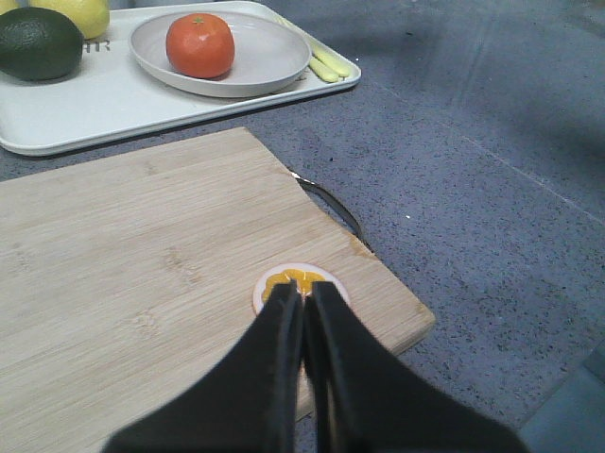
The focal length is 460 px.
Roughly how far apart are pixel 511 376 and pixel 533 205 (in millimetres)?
185

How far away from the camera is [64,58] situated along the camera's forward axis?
44.4 centimetres

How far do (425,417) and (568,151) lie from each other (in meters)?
0.510

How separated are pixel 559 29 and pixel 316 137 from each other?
618 mm

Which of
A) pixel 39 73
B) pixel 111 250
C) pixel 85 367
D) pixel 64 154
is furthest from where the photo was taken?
pixel 39 73

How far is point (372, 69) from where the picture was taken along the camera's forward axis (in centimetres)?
59.2

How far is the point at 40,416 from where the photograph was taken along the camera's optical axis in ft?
0.700

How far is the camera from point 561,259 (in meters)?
0.361

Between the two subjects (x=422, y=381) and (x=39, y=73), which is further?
(x=39, y=73)

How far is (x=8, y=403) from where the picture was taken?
21.5 cm

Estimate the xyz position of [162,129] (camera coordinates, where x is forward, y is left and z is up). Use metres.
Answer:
(0.421, 0.128, 0.069)

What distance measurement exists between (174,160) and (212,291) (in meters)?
0.134

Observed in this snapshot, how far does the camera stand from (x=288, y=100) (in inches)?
19.13

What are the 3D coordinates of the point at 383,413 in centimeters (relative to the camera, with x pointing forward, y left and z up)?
(6.4, -1.1, -2.9)

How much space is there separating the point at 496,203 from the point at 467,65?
30.7cm

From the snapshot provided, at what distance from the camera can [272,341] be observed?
0.089 meters

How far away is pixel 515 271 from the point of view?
34.4 cm

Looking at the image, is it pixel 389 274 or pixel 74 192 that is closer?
pixel 389 274

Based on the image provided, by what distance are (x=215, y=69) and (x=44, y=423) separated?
35.8 centimetres

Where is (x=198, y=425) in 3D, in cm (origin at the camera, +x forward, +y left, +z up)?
(6.1, 1.4, -2.9)

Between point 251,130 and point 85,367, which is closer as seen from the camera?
point 85,367

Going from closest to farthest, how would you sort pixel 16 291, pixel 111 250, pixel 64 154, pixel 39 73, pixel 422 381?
pixel 422 381
pixel 16 291
pixel 111 250
pixel 64 154
pixel 39 73

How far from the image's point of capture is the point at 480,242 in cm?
36.4
